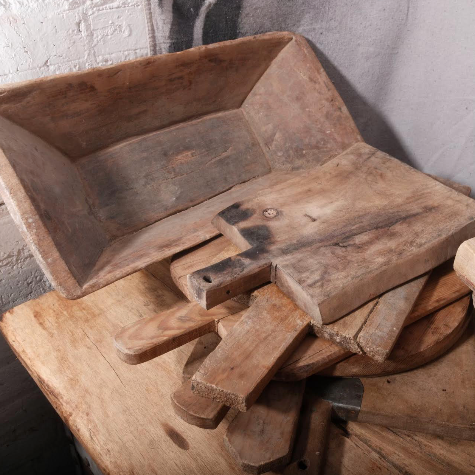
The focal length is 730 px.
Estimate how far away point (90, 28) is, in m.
0.94
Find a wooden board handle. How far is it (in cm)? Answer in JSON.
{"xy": [168, 331], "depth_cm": 76.6}
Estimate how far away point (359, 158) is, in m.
0.96
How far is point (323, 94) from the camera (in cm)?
102.9
